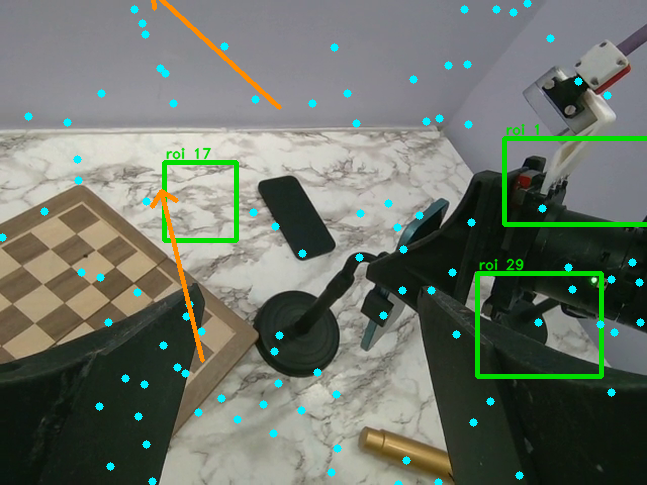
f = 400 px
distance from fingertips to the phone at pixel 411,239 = 15.3 cm
